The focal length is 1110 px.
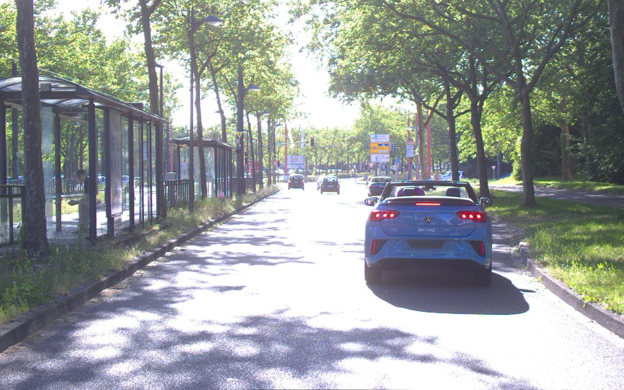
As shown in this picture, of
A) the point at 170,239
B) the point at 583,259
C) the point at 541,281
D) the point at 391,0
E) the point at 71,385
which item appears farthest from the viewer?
the point at 391,0

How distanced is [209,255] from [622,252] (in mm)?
7324

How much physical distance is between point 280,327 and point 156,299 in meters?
2.74

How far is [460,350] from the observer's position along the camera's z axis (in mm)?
9935

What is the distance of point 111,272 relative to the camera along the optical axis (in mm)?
14777

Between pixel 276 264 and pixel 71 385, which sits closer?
pixel 71 385

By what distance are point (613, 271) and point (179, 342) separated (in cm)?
762

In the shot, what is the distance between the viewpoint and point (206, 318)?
11.6m

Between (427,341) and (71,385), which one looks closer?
(71,385)

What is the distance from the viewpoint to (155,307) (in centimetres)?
1260

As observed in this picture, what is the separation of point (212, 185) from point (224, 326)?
29.4m

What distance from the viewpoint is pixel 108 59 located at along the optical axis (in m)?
75.9

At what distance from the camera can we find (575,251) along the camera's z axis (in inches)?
718

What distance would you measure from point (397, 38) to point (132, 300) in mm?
31578

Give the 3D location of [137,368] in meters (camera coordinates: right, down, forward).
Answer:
(-1.37, 1.35, 8.74)

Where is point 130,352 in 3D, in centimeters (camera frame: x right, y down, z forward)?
(-153, 133, 944)

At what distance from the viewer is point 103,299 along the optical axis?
13222 mm

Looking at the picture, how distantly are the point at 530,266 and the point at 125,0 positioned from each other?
2080 centimetres

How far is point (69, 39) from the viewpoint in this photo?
62770 millimetres

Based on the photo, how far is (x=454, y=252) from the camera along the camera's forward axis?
14.4m

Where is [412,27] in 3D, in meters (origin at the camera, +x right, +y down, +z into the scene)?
(3.92, -6.50, 43.60)

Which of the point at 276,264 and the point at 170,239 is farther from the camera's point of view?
the point at 170,239

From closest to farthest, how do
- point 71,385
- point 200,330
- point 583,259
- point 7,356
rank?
point 71,385 < point 7,356 < point 200,330 < point 583,259
